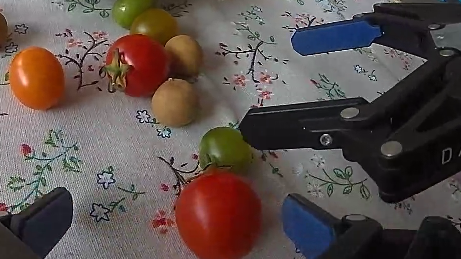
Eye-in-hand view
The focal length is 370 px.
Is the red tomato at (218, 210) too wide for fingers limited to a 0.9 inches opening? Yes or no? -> yes
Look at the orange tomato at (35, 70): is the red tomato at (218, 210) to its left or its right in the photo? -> right
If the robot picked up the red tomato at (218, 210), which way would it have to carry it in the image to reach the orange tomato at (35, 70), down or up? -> up
